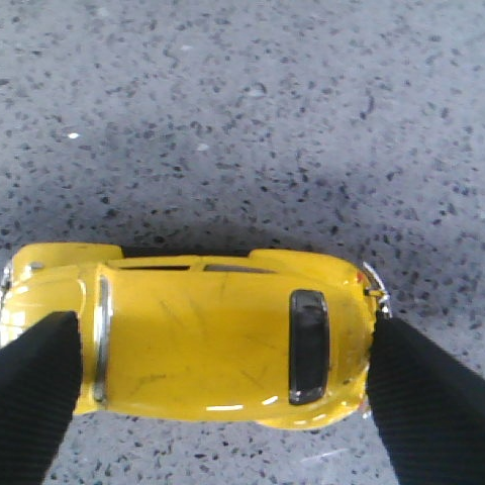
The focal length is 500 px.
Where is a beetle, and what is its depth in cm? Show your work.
Pixel: (259, 335)
Opposite edges: (183, 420), (196, 255)
Apparent size = sqrt((196 - 183)^2 + (420 - 255)^2) = 166 px
Real size: about 3.8 cm
Distance from the camera = focal length * real size / apparent size = 500 * 3.8 / 166 = 11.4 cm
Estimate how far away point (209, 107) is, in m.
0.159
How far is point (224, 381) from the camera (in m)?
0.110
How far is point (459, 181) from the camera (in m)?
0.149
